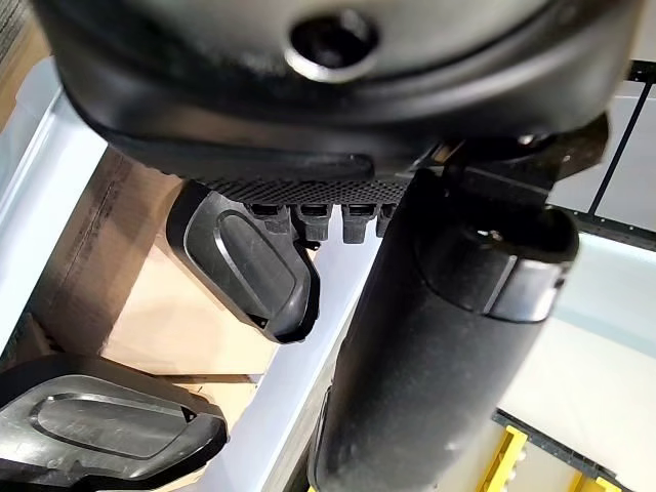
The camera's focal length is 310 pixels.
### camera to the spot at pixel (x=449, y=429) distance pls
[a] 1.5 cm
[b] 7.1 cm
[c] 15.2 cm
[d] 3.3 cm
b

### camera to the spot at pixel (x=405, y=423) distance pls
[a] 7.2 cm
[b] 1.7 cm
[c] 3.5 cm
a

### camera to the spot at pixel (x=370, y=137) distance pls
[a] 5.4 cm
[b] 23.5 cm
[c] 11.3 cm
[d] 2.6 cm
a

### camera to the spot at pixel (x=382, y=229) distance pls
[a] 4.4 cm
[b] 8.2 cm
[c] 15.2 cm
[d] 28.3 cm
c

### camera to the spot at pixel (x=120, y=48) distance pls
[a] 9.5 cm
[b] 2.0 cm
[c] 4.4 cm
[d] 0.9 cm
c

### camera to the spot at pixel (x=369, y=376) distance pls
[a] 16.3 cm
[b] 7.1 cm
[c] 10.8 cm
b

